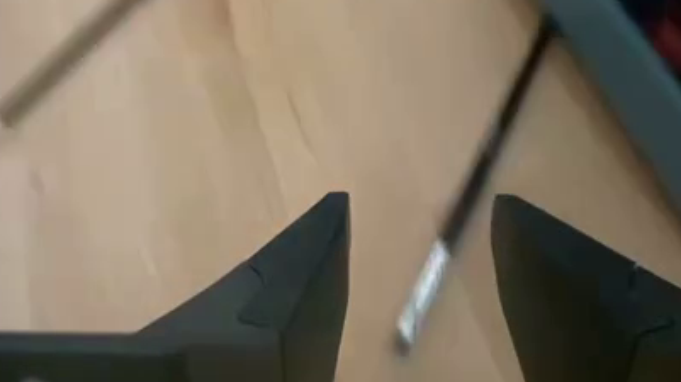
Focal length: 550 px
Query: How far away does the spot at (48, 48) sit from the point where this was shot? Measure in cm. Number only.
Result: 24.1
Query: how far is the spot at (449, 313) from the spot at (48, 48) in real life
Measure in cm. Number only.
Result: 20.0
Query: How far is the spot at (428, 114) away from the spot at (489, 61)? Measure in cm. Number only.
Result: 3.4
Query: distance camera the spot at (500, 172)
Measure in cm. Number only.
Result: 19.1
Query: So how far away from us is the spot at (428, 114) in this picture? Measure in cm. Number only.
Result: 20.3
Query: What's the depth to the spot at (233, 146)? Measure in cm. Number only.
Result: 21.0
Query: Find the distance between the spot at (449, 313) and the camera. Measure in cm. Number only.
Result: 17.6
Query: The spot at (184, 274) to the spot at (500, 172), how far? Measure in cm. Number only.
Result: 11.5
